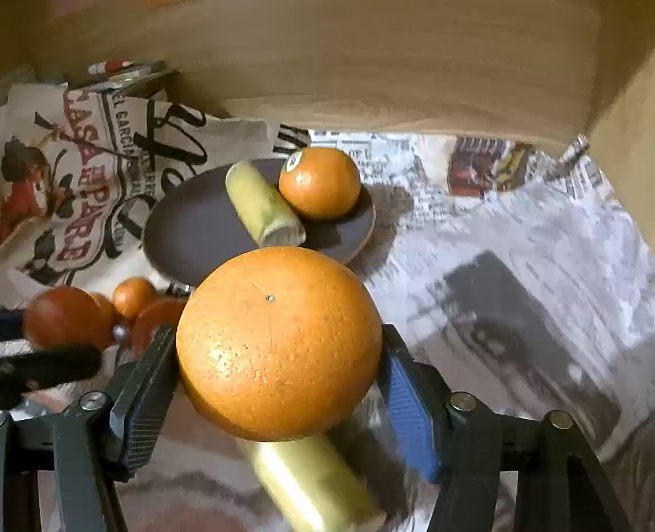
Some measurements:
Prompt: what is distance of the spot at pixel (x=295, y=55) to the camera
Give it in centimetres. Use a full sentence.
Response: In this image, the depth of the spot at pixel (x=295, y=55) is roughly 33 cm.

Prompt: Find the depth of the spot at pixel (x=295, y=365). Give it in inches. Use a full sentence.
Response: The spot at pixel (x=295, y=365) appears at a camera distance of 3 in.

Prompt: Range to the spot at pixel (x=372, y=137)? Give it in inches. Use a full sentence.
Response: The spot at pixel (x=372, y=137) appears at a camera distance of 15 in.

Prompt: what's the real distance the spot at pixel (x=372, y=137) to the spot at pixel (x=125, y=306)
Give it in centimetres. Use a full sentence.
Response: Between the spot at pixel (x=372, y=137) and the spot at pixel (x=125, y=306), the distance is 30 cm.

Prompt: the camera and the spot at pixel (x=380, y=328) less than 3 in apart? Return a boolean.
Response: false

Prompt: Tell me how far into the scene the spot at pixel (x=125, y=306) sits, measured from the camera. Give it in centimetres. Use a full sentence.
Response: The camera is separated from the spot at pixel (x=125, y=306) by 21 cm.

